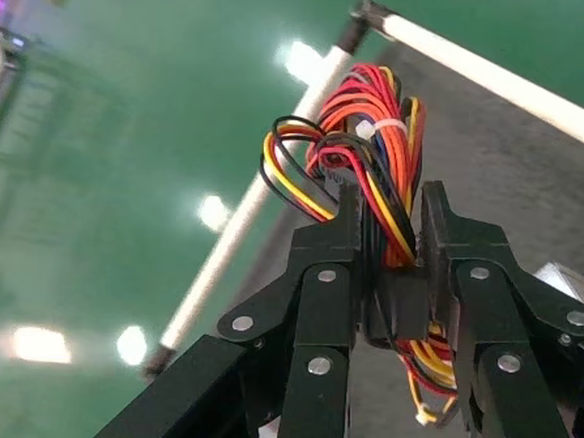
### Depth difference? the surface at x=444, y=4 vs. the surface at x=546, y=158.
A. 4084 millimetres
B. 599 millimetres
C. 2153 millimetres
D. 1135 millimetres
D.

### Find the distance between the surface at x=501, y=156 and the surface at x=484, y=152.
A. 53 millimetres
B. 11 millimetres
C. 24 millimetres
C.

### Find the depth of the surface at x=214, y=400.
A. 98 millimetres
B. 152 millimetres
A.

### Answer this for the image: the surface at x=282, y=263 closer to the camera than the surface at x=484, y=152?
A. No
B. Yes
A.

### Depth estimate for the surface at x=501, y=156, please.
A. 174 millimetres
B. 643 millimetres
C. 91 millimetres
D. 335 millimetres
B.

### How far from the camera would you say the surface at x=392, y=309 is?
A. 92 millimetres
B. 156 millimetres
B.

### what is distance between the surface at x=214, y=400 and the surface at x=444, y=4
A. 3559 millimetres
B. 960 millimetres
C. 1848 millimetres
C.

